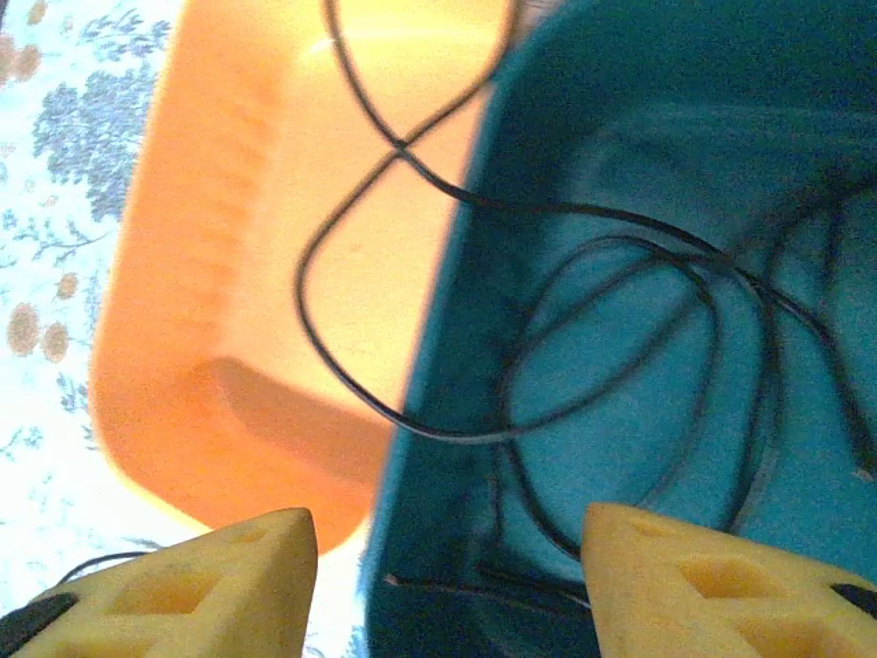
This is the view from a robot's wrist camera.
If the gripper moves 100 mm forward, will its fingertips overshoot the orange bin at pixel (247, 274)?
A. Yes
B. No
B.
To bring the orange bin at pixel (247, 274) to the teal bin at pixel (576, 178), should the robot move it toward the left or the right side of the image?
A. left
B. right
B.
